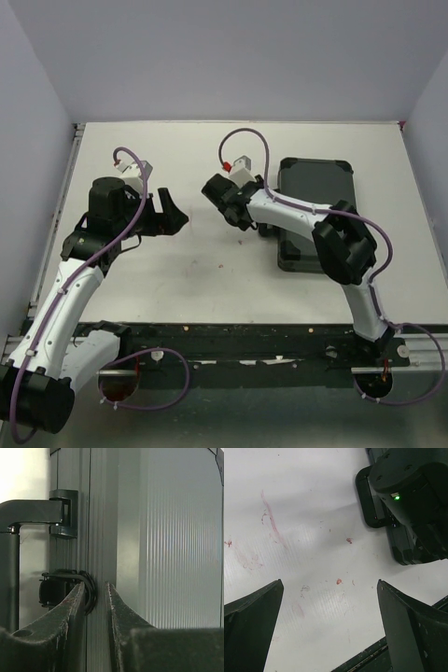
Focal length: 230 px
| the latch at x=55, y=589 observed depth | 0.173 meters |
| real distance the case at x=167, y=535 to the latch at x=55, y=589 | 0.096 meters |
| the spot at x=200, y=457 depth | 0.227 meters |
| the case at x=167, y=535 distance from lens | 0.181 meters |
| the handle at x=3, y=565 depth from viewpoint | 0.162 meters |
| more remote of the spot at x=38, y=498 and the spot at x=75, y=591 | The spot at x=38, y=498 |
| nearer to lens (the spot at x=92, y=449 / the spot at x=190, y=584) | The spot at x=92, y=449 |
| sensor-to-spot at x=16, y=513 distance | 0.164 meters |
